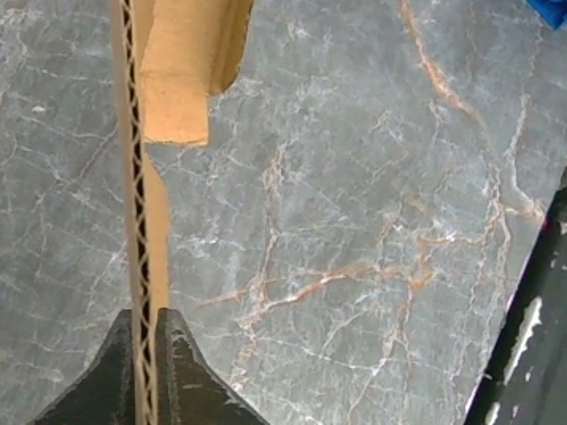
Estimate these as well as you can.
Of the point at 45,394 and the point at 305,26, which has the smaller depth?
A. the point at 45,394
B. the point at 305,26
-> A. the point at 45,394
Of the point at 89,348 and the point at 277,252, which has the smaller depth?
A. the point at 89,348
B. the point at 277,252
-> A. the point at 89,348
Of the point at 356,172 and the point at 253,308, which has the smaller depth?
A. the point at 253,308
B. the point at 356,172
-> A. the point at 253,308
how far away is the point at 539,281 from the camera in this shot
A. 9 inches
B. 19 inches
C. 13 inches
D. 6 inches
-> C. 13 inches
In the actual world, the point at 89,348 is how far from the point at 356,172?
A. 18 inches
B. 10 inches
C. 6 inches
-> C. 6 inches
